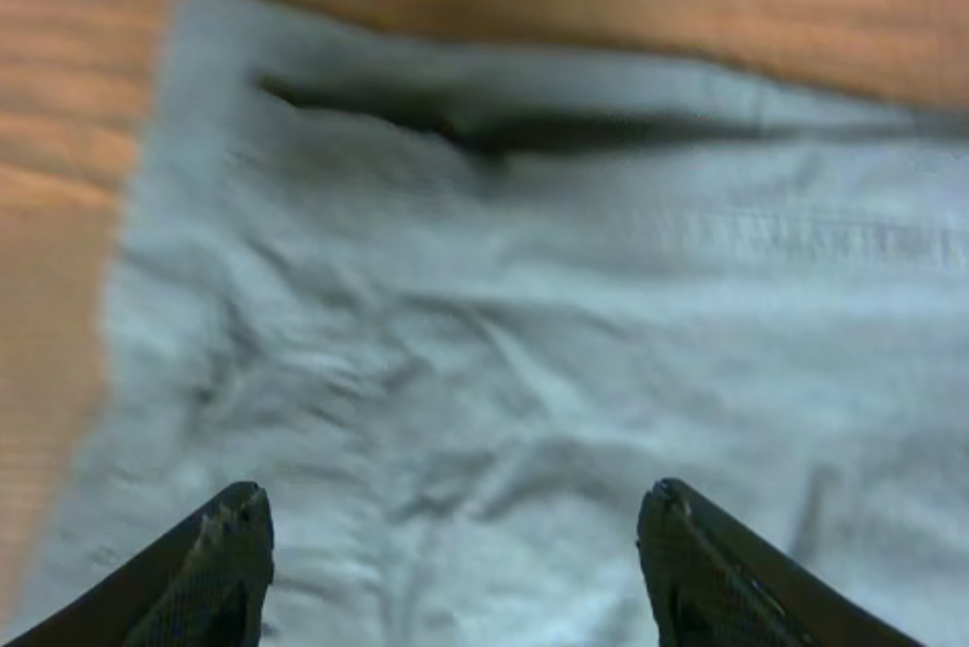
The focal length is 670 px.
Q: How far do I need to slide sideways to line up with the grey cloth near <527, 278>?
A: right by 2.3 centimeters
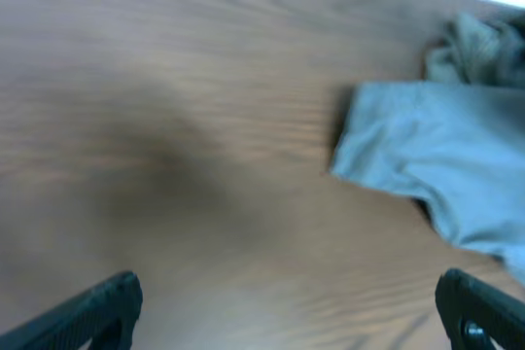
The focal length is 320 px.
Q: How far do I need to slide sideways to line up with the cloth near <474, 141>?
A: right by 21.5 centimeters
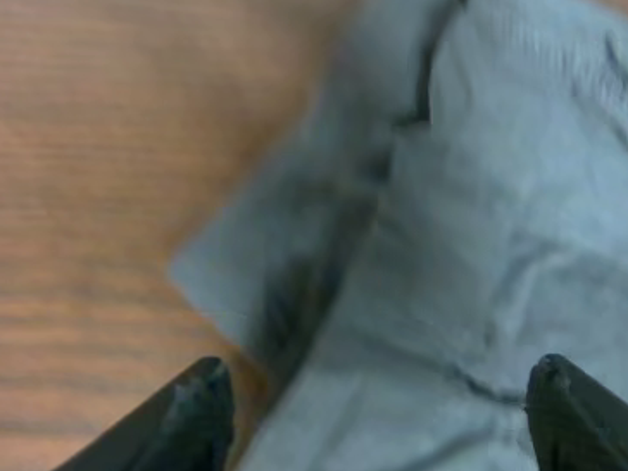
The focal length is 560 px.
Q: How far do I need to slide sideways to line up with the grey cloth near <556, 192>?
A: right by 8.2 centimeters
